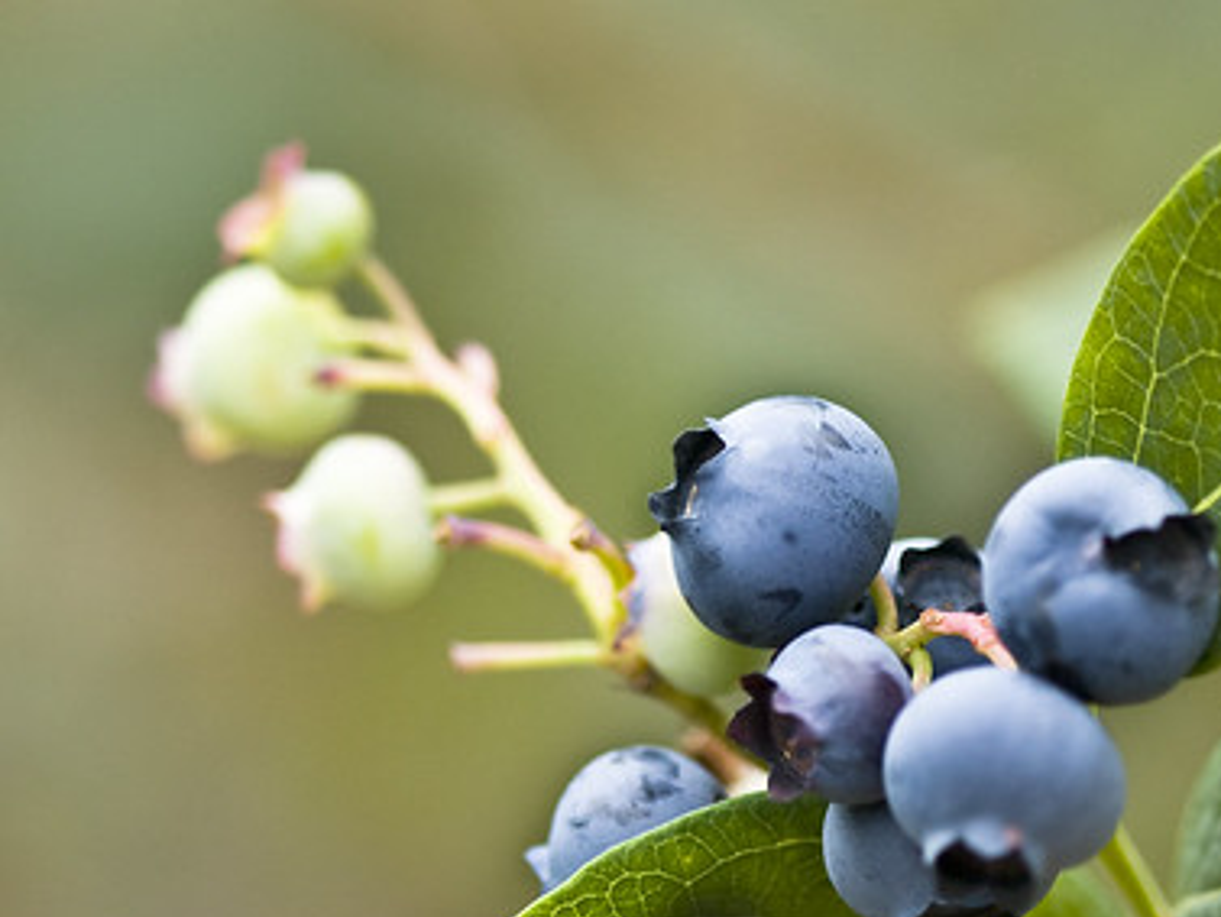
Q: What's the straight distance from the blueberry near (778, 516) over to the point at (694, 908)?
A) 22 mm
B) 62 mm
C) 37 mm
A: A
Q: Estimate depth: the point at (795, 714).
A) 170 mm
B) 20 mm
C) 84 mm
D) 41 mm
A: A
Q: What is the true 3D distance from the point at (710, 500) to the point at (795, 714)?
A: 14 mm
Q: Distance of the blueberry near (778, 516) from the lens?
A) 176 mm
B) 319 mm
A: A
